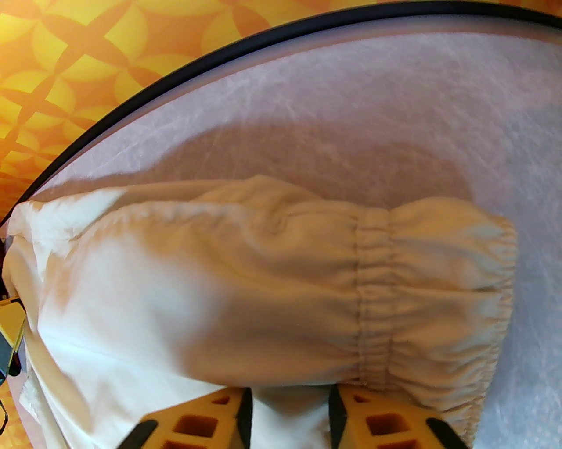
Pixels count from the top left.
1. What's the depth to pixel 143,341 in cm? Number only.
10.1
2. Pixel 66,91 vs pixel 313,175, which is nearer the lens?
pixel 313,175
3. Estimate the distance that separates pixel 526,241 and pixel 86,116. Report lengths in cm. Number only.
25.7
4. Which one is closer to the lens, pixel 86,116 or pixel 310,419, in this image?
pixel 310,419
